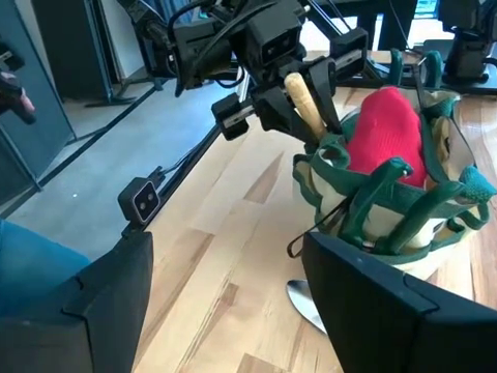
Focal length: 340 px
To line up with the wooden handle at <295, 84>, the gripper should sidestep right.
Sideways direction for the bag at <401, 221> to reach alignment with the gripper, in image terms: left.
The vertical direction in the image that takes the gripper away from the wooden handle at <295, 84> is down.
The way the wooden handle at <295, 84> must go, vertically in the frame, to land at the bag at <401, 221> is down.
